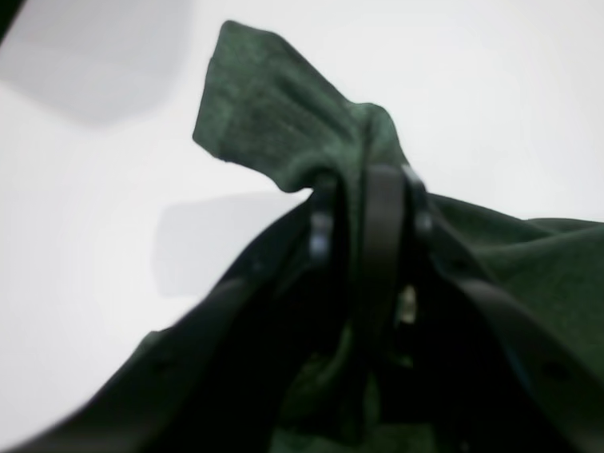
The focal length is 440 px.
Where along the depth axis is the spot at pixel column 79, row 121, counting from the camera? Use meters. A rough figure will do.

Approx. 0.22 meters.

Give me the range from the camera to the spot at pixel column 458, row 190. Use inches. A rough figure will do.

Approx. 8 inches.

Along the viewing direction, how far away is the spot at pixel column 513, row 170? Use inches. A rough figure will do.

Approx. 8 inches.

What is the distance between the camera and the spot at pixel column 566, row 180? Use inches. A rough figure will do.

Approx. 8 inches.

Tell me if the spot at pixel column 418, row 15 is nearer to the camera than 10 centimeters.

No.

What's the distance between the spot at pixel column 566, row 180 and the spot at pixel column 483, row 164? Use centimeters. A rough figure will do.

Approx. 4 centimeters.

